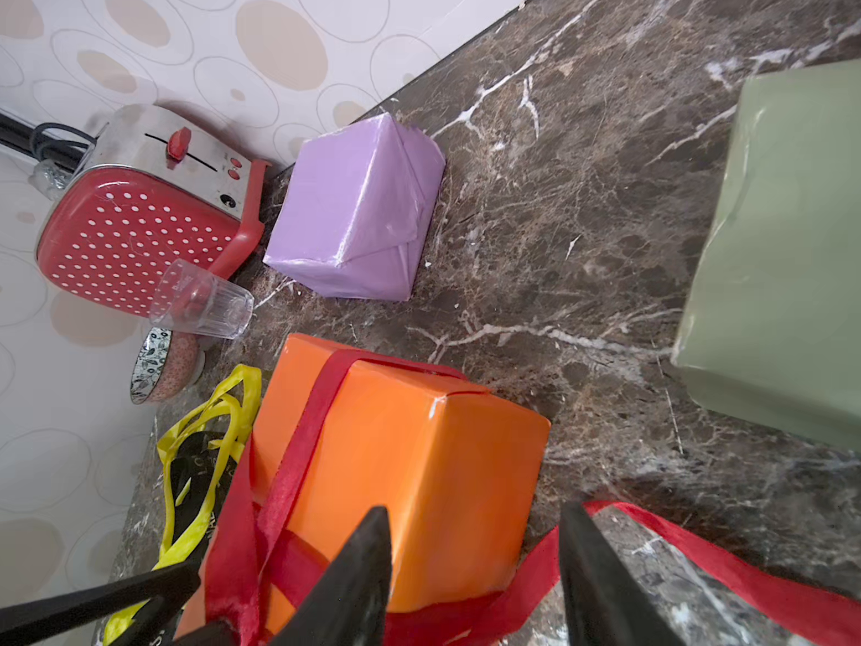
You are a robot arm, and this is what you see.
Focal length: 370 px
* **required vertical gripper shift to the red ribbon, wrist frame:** 8 cm down.
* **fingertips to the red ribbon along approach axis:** 2 cm.
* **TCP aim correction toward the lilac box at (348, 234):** 10 cm left, then 1 cm up.
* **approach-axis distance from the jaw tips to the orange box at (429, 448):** 5 cm.
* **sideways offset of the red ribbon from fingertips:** 14 cm right.
